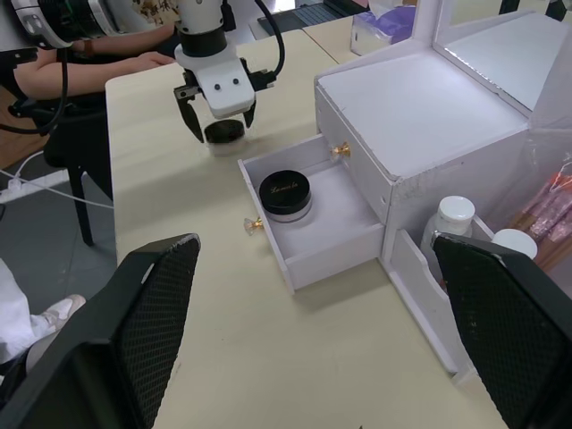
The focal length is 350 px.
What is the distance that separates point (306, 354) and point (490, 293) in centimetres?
24.2

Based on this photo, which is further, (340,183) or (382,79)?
(340,183)

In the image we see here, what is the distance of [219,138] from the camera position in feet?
1.507

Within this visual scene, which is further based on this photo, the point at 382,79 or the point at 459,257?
the point at 382,79

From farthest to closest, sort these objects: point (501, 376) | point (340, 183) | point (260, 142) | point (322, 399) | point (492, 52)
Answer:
point (260, 142)
point (340, 183)
point (492, 52)
point (322, 399)
point (501, 376)

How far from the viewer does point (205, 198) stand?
0.420 meters

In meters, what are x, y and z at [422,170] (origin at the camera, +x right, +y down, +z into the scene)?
(0.099, -0.029, 0.253)

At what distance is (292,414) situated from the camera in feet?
0.871

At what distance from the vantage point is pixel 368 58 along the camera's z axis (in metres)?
0.354

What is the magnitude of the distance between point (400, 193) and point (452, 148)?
50 millimetres

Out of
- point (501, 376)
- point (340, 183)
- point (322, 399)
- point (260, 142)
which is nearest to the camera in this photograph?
point (501, 376)

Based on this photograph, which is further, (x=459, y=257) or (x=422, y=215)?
(x=422, y=215)

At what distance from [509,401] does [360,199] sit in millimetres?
318

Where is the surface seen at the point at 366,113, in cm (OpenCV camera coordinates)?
(7.1, -8.4, 30.3)

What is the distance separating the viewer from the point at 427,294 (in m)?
0.275

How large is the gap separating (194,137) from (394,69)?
287mm

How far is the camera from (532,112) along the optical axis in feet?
0.852

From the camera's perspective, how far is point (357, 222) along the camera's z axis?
369 mm

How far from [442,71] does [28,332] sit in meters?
1.094

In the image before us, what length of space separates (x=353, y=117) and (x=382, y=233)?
104mm

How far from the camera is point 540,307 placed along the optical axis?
6.3 cm

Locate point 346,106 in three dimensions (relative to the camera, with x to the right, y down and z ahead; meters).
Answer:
(0.054, -0.091, 0.311)

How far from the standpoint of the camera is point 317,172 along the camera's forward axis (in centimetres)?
41.7
